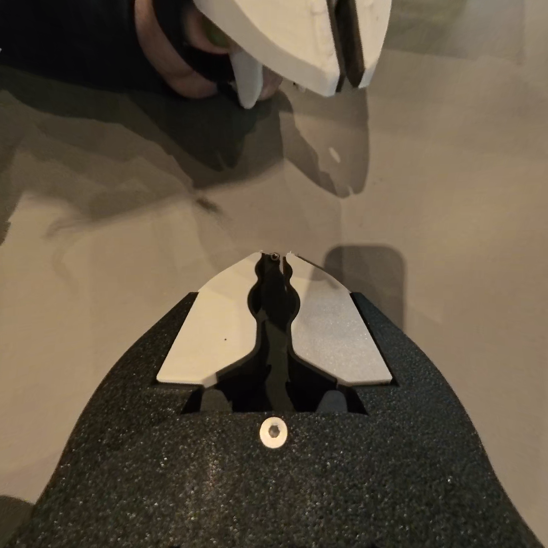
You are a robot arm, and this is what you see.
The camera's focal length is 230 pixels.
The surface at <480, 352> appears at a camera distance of 13cm.
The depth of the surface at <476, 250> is 15cm.
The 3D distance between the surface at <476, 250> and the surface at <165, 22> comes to 20cm.
